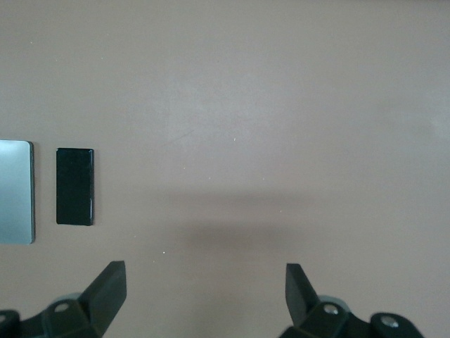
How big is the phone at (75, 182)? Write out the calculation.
Real span ≈ 15.3 cm
Opposite edges: (75, 148), (75, 224)
Span in pixels = 224 − 148 = 76 px
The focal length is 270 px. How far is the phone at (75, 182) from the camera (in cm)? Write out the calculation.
Depth = focal length × real span / span in pixels = 270 × 15.3 / 76 = 54.4 cm
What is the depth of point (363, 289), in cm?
58.2
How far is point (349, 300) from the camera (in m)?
0.583
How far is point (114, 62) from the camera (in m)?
0.532
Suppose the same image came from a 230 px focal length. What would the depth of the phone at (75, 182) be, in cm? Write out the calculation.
Depth = focal length × real span / span in pixels = 230 × 15.3 / 76 = 46.3 cm
